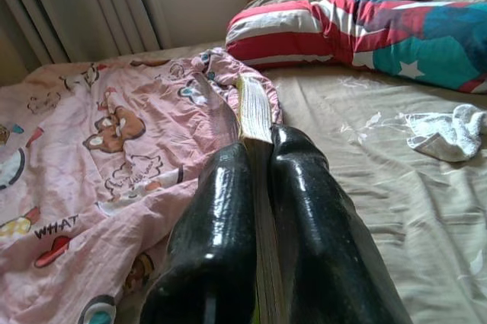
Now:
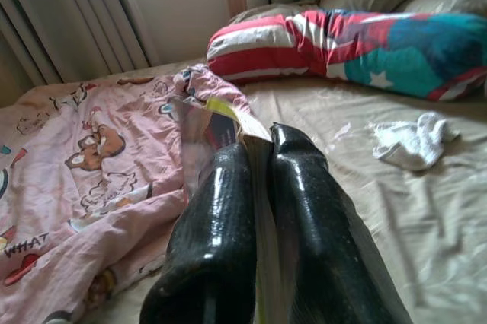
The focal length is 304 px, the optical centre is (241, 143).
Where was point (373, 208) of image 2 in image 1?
[415, 198]
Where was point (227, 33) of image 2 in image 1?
[249, 16]
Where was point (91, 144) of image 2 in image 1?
[109, 125]
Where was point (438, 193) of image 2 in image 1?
[479, 185]
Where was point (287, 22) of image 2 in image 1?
[314, 7]
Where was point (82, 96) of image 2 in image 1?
[95, 77]
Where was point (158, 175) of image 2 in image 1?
[184, 159]
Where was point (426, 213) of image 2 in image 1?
[470, 205]
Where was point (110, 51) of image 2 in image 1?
[120, 31]
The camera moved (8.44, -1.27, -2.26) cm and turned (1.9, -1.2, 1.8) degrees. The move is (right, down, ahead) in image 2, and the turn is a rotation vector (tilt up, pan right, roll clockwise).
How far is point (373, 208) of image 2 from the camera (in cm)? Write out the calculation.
Same point in image 1: (415, 198)
Lens distortion: small
Without the rotation = (415, 198) rotated by (-1.9, 1.2, -1.8) degrees = (427, 204)
Parallax in x = 427 - 373 = 54 px
Pixels from centre = 427 - 241 = 186 px
Depth = (focal length × move right - pixels from centre × move ahead) / parallax = (304 × 8.44 - 186 × (-2.26)) / 54 = (2565.76 - (-420.36)) / 54 = 2986.12 / 54 = 55.3 cm
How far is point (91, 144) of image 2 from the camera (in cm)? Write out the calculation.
Same point in image 1: (109, 125)
Lens distortion: small
Without the rotation = (109, 125) rotated by (-1.9, 1.2, -1.8) degrees = (116, 139)
Parallax in x = 116 - 91 = 25 px
Pixels from centre = 116 - 241 = -125 px
Depth = (focal length × move right - pixels from centre × move ahead) / parallax = (304 × 8.44 - (-125) × (-2.26)) / 25 = (2565.76 - 282.5) / 25 = 2283.26 / 25 = 91.3 cm
